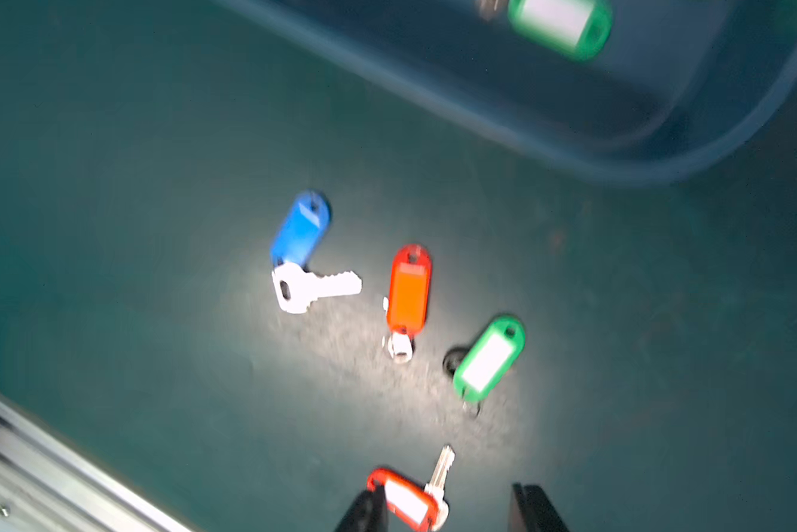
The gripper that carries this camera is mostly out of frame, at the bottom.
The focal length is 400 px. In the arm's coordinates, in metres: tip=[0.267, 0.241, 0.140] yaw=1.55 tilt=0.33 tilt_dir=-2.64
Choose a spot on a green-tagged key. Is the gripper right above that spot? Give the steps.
Green-tagged key: pixel (494, 353)
Going straight down, the gripper lands at: (488, 351)
Error right in the image ≈ 0.003 m
Error up in the image ≈ -0.001 m
Image right, in the arm's axes = (cos(yaw), sin(yaw)) = (cos(1.55), sin(1.55)) = (0.021, 1.000)
Image up, in the arm's axes = (-sin(yaw), cos(yaw)) = (-1.000, 0.021)
Move = error right × image right + error up × image up = 0.003 × (0.021, 1.000) + (-0.001) × (-1.000, 0.021) = (0.001, 0.003) m
Target = tip + move = (0.267, 0.241) + (0.001, 0.003) = (0.268, 0.244) m
Length of the move = √(0.001² + 0.003²) = 0.003 m
Lined up (within 0.02 m)? 0.003 < 0.02, so yes
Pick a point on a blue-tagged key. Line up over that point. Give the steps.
Blue-tagged key: pixel (306, 224)
Going straight down, the gripper lands at: (488, 351)
Error right in the image ≈ -0.105 m
Error up in the image ≈ 0.064 m
Image right, in the arm's axes = (cos(yaw), sin(yaw)) = (cos(1.55), sin(1.55)) = (0.021, 1.000)
Image up, in the arm's axes = (-sin(yaw), cos(yaw)) = (-1.000, 0.021)
Move = error right × image right + error up × image up = -0.105 × (0.021, 1.000) + 0.064 × (-1.000, 0.021) = (-0.066, -0.104) m
Target = tip + move = (0.267, 0.241) + (-0.066, -0.104) = (0.201, 0.137) m
Length of the move = √((-0.066)² + (-0.104)²) = 0.123 m
Already lined up (within 0.02 m)? 0.123 ≥ 0.02, so no
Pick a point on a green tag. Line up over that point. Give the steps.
Green tag: pixel (557, 12)
Going straight down, the gripper lands at: (488, 351)
Error right in the image ≈ 0.027 m
Error up in the image ≈ 0.155 m
Image right, in the arm's axes = (cos(yaw), sin(yaw)) = (cos(1.55), sin(1.55)) = (0.021, 1.000)
Image up, in the arm's axes = (-sin(yaw), cos(yaw)) = (-1.000, 0.021)
Move = error right × image right + error up × image up = 0.027 × (0.021, 1.000) + 0.155 × (-1.000, 0.021) = (-0.154, 0.030) m
Target = tip + move = (0.267, 0.241) + (-0.154, 0.030) = (0.113, 0.271) m
Length of the move = √((-0.154)² + 0.030²) = 0.157 m
Already lined up (within 0.02 m)? 0.157 ≥ 0.02, so no
